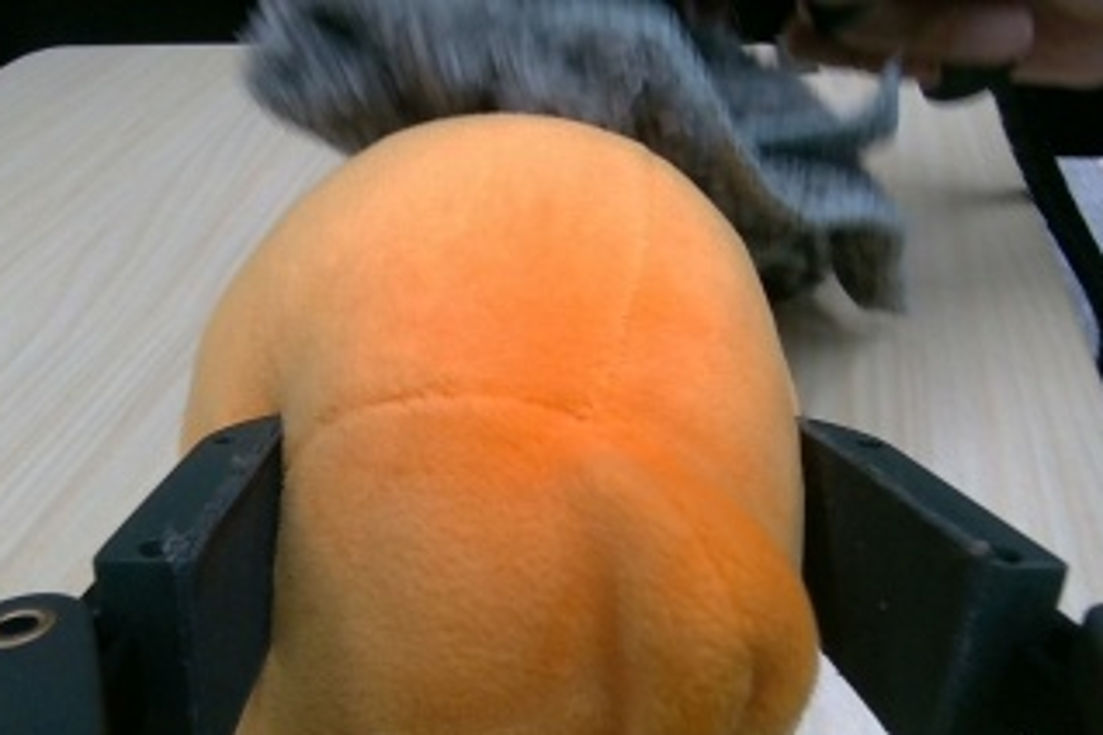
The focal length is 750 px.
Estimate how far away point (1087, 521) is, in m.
0.181
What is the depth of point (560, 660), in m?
0.075
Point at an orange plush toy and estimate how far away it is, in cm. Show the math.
Pixel: (497, 327)
Edge pixels: (287, 496), (795, 456)
Apparent size = sqrt((795 - 287)**2 + (496 - 456)**2) = 510 px
Physical size ~ 5.9 cm
Depth = focal length * physical size / apparent size = 750 * 5.9 / 510 = 8.7 cm
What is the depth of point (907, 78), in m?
0.198
